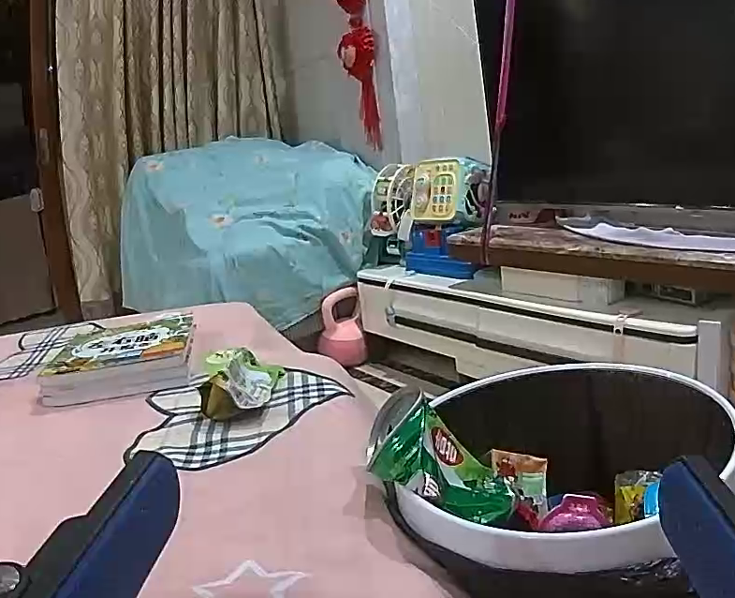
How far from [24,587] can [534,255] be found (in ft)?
4.25

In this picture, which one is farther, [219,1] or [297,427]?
[219,1]

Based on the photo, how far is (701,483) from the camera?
8.7 cm

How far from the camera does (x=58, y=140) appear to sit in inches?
90.51

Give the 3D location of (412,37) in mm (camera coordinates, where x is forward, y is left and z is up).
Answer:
(1976, -154, 967)

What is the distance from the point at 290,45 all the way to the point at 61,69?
115.1cm

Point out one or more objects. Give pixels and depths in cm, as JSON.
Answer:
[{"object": "trash bin", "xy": [591, 551], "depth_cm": 21.2}]

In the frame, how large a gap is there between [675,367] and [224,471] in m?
0.95

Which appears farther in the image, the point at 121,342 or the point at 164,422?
the point at 121,342

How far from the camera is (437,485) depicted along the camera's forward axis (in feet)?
0.91

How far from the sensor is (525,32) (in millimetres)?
1333

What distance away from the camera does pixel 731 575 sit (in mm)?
70

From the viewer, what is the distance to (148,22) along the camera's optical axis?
234.7cm

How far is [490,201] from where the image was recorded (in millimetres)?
1430

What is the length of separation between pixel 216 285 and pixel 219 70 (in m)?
1.39

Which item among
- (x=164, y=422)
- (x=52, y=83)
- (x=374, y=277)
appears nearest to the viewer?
(x=164, y=422)

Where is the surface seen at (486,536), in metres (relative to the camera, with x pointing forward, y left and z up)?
(0.231, -0.050, -0.103)

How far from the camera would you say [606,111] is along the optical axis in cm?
122.3
